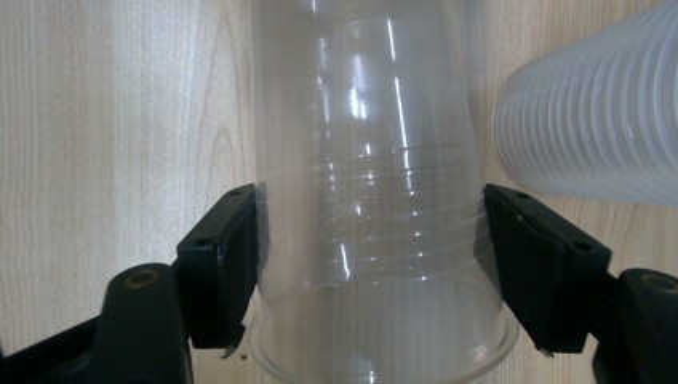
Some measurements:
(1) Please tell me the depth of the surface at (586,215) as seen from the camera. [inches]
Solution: 7.4 inches
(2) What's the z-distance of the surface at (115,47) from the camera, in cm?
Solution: 14.8 centimeters
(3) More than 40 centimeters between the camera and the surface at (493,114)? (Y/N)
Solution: N
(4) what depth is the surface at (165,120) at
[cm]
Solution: 15.3 centimeters
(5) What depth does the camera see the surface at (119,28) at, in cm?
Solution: 14.8 centimeters
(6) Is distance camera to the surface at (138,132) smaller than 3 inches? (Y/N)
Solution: N
